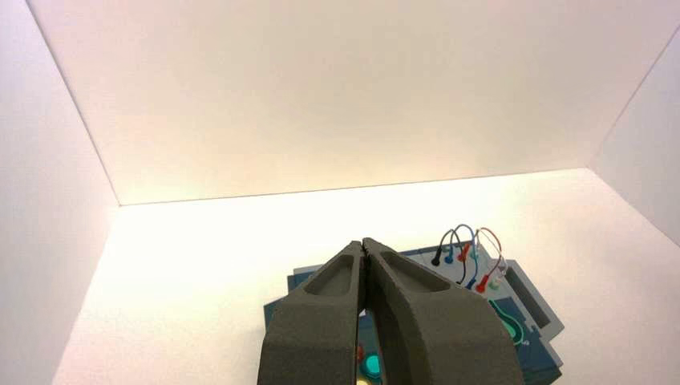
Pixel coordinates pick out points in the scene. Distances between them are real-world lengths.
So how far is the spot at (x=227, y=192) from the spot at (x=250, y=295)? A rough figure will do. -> 253 millimetres
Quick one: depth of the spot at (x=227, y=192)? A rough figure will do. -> 735 millimetres
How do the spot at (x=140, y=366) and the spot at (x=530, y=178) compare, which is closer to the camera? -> the spot at (x=140, y=366)
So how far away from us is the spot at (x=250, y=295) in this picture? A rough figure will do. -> 569 millimetres
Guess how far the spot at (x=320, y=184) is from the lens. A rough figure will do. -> 768 millimetres
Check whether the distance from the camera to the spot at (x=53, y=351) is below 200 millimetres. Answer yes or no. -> no
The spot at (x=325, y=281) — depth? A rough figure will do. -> 95 millimetres
